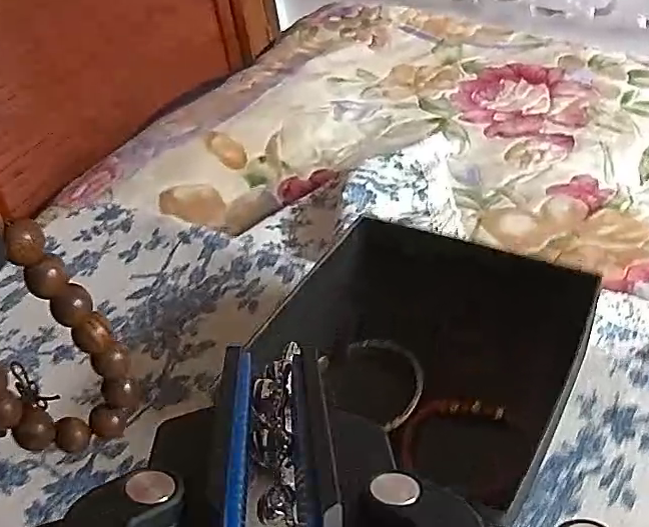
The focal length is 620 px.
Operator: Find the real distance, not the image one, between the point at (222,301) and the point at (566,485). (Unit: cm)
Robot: 22.0 cm
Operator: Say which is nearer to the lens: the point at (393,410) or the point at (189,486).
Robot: the point at (189,486)
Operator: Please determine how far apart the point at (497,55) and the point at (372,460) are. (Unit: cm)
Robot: 125.6 cm
